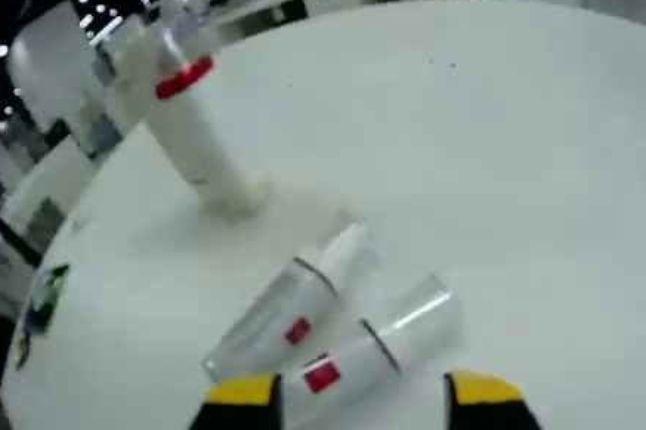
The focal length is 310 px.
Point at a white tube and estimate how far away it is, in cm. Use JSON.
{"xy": [302, 296], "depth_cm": 15.3}
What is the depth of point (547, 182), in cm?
19.5
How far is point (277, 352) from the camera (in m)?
0.142
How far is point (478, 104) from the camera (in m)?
0.271
